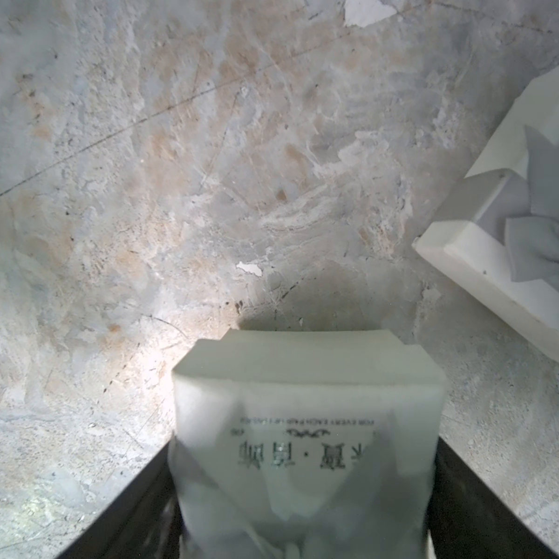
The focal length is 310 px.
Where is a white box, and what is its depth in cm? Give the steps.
Position in the image: (303, 383)
Endpoints: (170, 444), (436, 444)
Span in the image = 436 − 170 = 266 px
Real span ≈ 6.9 cm
Distance from the camera = focal length × real span ÷ span in the image = 310 × 6.9 ÷ 266 = 8.0 cm
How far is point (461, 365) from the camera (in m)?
0.151
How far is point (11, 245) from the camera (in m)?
0.139
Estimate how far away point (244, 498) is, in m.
0.079
